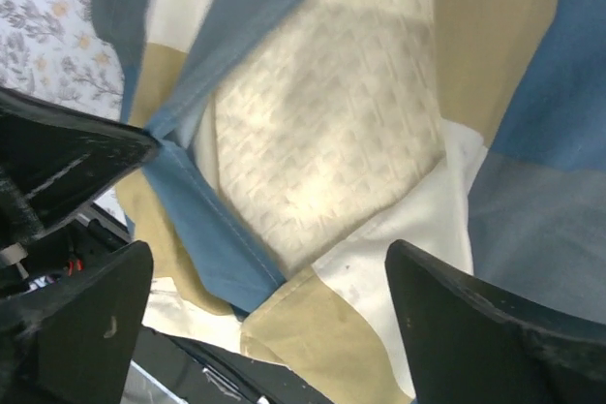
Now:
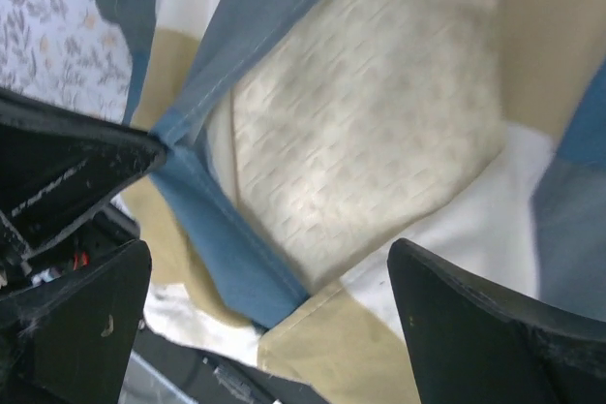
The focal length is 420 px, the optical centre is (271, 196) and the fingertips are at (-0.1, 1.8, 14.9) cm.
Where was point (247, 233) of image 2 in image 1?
[229, 222]
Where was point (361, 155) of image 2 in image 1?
[328, 154]
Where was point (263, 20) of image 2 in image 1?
[243, 31]
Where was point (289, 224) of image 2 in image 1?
[267, 218]
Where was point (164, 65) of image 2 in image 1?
[153, 75]
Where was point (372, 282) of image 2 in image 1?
[339, 267]
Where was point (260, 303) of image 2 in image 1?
[239, 286]
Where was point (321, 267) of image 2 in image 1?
[296, 257]
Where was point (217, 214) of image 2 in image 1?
[202, 204]
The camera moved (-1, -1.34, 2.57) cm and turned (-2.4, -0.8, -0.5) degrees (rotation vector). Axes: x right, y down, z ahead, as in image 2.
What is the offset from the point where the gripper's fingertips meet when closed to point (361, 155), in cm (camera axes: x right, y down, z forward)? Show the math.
Same point in image 1: (328, 154)
Lens distortion: small
With the camera's turn undone = (328, 154) rotated by (2.4, 0.8, 0.5) degrees = (335, 137)
Disparity in x = 335 - 361 = -26 px
Pixels from centre = 335 - 271 = 64 px
Depth = (focal length · move right - pixels from centre · move ahead) / disparity = (420 · (-1) - 64 · 2.57) / (-26) = (-420 - 164.48) / (-26) = -584.48 / (-26) = 22.5 cm
Right of the camera = (x - centre x) · depth / focal length = (361 - 271) · 22.5 / 420 = 4.8 cm
Down from the camera = (y - centre y) · depth / focal length = (155 - 196) · 22.5 / 420 = -2.2 cm
Offset = (right, down, depth) - fingertips = (4.8, -2.2, 22.5) - (-0.1, 1.8, 14.9) = (4.9, -4.0, 7.6) cm
Would the fingertips close on that exact spot? no
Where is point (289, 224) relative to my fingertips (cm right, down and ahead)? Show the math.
Same point in image 1: (267, 218)
Lens distortion: small
With the camera's turn undone = (267, 218) rotated by (2.4, 0.8, 0.5) degrees = (273, 200)
Disparity in y = 200 - 224 = -24 px
Pixels from centre = 200 - 196 = 4 px
Depth = (focal length · move down - pixels from centre · move ahead) / disparity = (420 · (-1.34) - 4 · 2.57) / (-24) = (-562.8 - 10.28) / (-24) = -573.08 / (-24) = 23.9 cm
Right of the camera = (x - centre x) · depth / focal length = (289 - 271) · 23.9 / 420 = 1.0 cm
Down from the camera = (y - centre y) · depth / focal length = (224 - 196) · 23.9 / 420 = 1.6 cm
Offset = (right, down, depth) - fingertips = (1.0, 1.6, 23.9) - (-0.1, 1.8, 14.9) = (1.1, -0.2, 9.0) cm
Would the fingertips close on that exact spot? no
